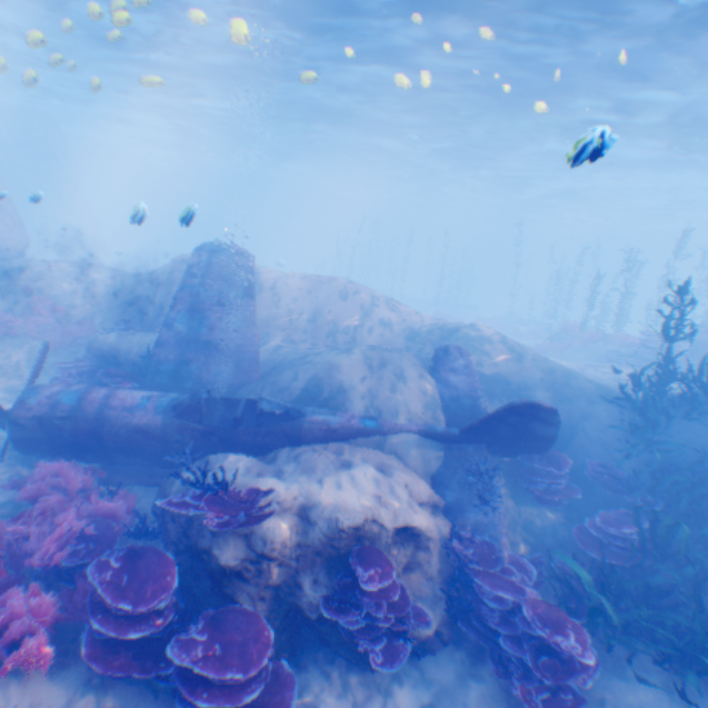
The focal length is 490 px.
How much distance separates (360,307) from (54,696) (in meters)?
11.7

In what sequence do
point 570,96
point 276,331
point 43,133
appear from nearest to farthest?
point 276,331
point 570,96
point 43,133

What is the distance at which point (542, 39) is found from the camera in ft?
55.3

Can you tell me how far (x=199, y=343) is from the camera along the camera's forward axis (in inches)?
486

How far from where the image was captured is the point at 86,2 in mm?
19497

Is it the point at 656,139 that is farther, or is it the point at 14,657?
the point at 656,139

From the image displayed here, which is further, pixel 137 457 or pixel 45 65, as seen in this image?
pixel 45 65

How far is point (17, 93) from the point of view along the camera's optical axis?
38606 millimetres

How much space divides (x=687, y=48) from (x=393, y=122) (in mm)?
17615

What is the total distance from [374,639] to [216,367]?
717 centimetres

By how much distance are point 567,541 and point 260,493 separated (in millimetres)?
6180

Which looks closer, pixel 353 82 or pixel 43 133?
pixel 353 82

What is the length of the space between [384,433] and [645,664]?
528 centimetres

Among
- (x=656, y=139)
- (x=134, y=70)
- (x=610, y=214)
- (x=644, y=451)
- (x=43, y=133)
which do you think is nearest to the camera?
(x=644, y=451)

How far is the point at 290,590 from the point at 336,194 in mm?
76637

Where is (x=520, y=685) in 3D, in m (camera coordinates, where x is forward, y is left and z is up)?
(6.78, -2.20, -4.34)

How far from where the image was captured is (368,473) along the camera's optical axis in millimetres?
8252

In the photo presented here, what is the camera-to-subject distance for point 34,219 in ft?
151

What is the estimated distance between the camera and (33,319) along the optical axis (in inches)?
609

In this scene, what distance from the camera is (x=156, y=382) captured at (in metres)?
11.5

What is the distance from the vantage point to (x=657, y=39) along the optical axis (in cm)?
1567

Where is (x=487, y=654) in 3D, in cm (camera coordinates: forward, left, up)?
(760, -197, -442)

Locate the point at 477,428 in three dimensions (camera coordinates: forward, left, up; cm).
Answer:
(982, -245, -144)
